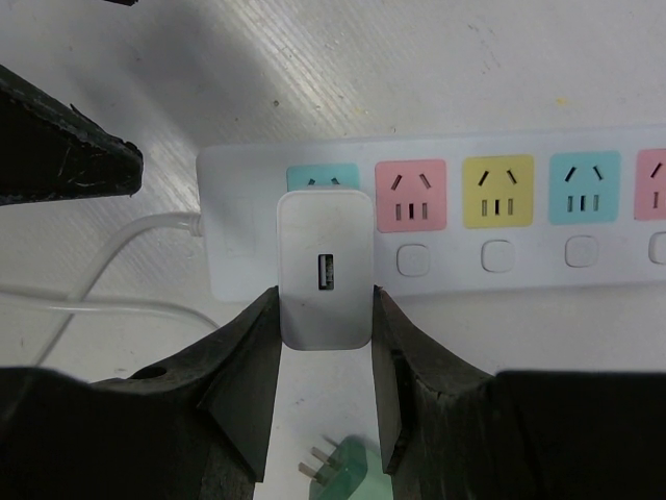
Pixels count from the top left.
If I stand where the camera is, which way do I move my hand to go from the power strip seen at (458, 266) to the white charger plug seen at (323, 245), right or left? Left.
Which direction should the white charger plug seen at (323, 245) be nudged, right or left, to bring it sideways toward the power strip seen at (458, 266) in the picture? Right.
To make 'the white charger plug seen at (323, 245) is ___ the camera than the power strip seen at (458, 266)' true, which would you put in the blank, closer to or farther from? Closer to.
